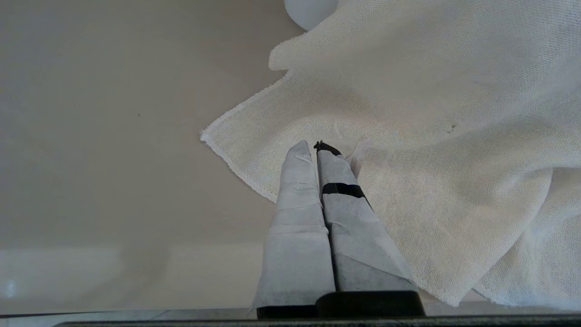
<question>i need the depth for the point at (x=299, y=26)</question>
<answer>23.2 cm.</answer>
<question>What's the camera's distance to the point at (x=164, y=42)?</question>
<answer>23.6 cm.</answer>
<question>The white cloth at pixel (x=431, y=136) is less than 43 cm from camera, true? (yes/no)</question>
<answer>Yes.</answer>
